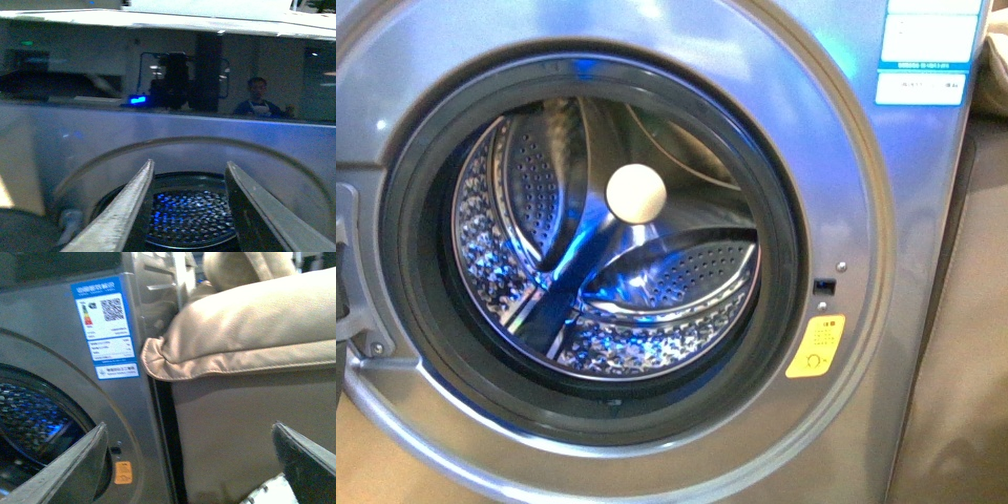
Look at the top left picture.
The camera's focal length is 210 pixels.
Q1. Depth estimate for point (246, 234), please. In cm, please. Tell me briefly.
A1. Estimated at 7.7 centimeters.

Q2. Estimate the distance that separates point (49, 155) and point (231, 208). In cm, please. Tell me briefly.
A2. Around 28.1 centimeters.

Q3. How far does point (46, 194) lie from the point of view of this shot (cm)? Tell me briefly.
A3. Its depth is about 32.0 centimeters.

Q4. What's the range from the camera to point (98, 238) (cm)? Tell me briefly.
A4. Looks like 5.7 centimeters.

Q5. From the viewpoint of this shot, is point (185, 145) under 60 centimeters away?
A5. Yes

